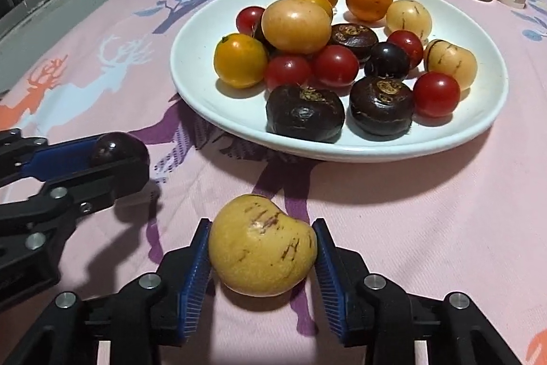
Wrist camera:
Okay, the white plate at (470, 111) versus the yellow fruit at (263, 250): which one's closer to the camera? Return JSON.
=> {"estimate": "yellow fruit"}
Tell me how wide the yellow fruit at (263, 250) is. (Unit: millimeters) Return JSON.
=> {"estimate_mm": 40}
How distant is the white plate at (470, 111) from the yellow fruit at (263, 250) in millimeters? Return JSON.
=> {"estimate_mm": 154}
